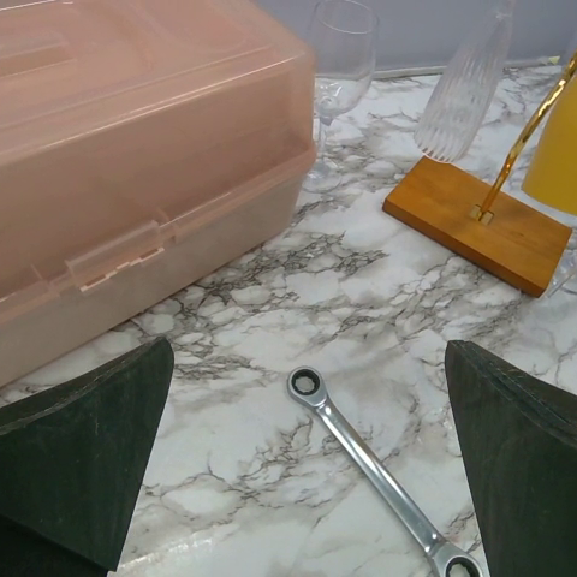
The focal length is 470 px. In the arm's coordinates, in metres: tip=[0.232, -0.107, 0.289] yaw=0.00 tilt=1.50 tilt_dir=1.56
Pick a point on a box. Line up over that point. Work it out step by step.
Box: pixel (129, 147)
Going straight down, the gripper lands at: (261, 518)
Offset right in the image ≈ -0.114 m
Offset up in the image ≈ 0.186 m
Image right, in the arm's axes = (cos(yaw), sin(yaw)) = (cos(0.00), sin(0.00)) = (1.000, 0.000)
Image up, in the arm's axes = (-sin(yaw), cos(yaw)) = (0.000, 1.000)
Move = offset right * image right + offset up * image up = -0.114 * (1.000, 0.000) + 0.186 * (0.000, 1.000) = (-0.114, 0.186) m
Goal = tip + move = (0.232, -0.107) + (-0.114, 0.186) = (0.118, 0.079) m
Length of the move = sqrt((-0.114)^2 + 0.186^2) = 0.218 m
Lined up before the move (within 0.02 m)? 0.218 >= 0.02, so no
